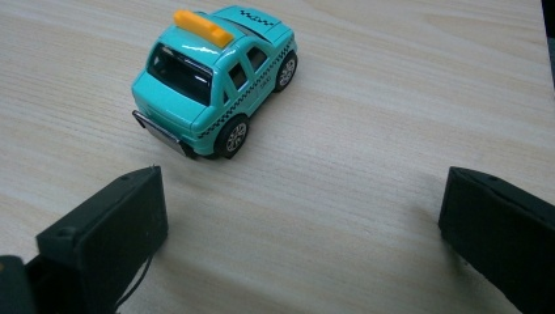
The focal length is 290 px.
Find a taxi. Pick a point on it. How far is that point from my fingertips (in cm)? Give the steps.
Where the fingertips would meet: at (299, 173), depth ≈ 11.2 cm
Taxi: at (212, 79), depth ≈ 8.8 cm
Forward = object depth − fingertip depth = 8.8 − 11.2 = -2.4 cm
Right of the fingertips ≈ -2.9 cm
Down from the fingertips ≈ -3.1 cm
Distance = √(forward² + right² + down²) = √((-2.4)² + (-2.9)² + (-3.1)²) = 4.9 cm
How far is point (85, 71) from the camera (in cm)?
13.1
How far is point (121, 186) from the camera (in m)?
0.068
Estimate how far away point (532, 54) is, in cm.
13.4
